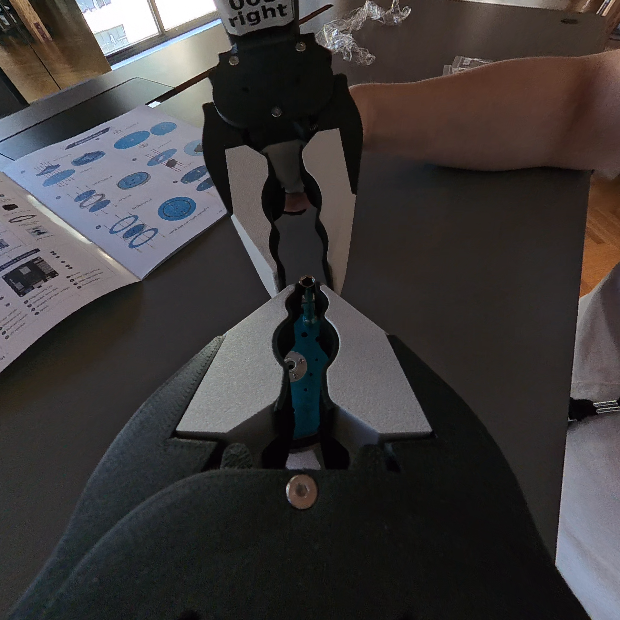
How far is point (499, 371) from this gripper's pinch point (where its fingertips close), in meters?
0.153

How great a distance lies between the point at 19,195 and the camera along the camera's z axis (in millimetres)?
288

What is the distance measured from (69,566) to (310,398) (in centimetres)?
11.4

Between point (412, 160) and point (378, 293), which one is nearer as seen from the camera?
point (378, 293)

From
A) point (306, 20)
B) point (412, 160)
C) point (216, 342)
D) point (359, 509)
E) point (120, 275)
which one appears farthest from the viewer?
point (306, 20)

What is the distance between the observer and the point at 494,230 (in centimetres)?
25.6

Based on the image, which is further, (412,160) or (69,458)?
(412,160)

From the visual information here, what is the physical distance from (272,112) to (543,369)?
25.0 cm

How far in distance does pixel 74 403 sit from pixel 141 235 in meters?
0.159

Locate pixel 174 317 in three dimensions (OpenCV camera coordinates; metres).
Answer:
(-0.111, 0.006, 0.213)

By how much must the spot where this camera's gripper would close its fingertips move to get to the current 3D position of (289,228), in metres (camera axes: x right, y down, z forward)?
(-0.021, -0.068, 0.111)

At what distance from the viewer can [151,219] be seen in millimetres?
271

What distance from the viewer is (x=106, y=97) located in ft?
1.388

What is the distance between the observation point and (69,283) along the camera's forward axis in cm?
21.7

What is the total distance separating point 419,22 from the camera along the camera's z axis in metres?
0.568

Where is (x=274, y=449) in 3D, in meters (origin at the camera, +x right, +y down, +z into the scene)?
(-0.021, 0.084, 0.157)

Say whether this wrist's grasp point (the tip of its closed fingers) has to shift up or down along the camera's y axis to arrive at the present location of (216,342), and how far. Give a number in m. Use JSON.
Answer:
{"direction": "down", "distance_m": 0.026}

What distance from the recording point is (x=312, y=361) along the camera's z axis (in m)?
0.159

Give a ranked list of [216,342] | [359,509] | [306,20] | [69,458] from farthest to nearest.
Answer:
[306,20], [69,458], [216,342], [359,509]

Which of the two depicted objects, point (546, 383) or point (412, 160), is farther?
point (412, 160)

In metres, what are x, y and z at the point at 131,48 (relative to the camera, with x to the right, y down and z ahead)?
(-1.922, -2.820, 2.803)

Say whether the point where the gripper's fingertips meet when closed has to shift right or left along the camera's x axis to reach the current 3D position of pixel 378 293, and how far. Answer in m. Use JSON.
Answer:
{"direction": "right", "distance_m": 0.060}

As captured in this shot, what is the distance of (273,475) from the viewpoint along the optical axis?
0.052 metres

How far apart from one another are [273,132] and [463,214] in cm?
21.1

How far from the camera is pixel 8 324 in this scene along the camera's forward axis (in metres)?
0.198

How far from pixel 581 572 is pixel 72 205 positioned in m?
0.574

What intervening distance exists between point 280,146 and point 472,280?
19.0 centimetres
